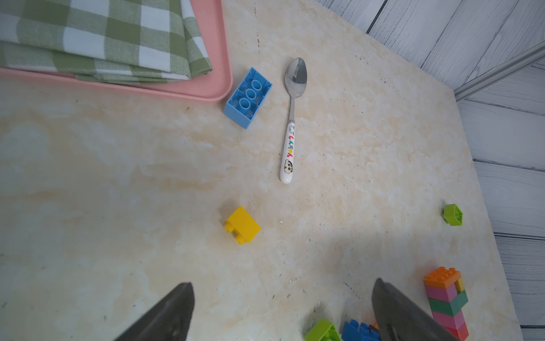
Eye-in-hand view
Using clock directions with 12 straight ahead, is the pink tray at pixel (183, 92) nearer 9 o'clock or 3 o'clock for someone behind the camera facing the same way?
9 o'clock

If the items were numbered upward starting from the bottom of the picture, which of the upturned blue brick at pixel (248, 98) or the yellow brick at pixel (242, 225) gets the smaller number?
the yellow brick

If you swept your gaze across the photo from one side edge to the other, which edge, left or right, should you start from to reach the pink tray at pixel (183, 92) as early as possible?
left

